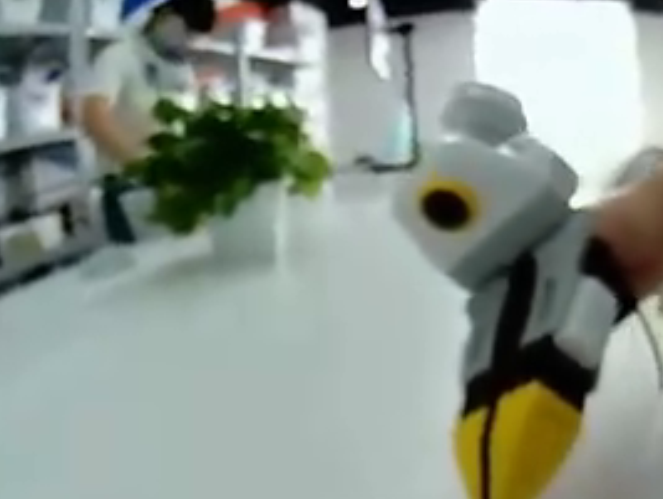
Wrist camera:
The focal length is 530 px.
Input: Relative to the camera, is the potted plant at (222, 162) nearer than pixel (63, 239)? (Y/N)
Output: Y.
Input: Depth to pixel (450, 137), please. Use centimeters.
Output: 23.1 cm.
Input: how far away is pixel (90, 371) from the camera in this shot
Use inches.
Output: 19.2 in.
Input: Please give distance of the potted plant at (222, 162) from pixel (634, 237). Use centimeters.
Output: 69.5 cm.
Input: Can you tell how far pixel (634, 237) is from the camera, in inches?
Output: 9.8 in.
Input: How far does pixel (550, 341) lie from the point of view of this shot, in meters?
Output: 0.176 m.
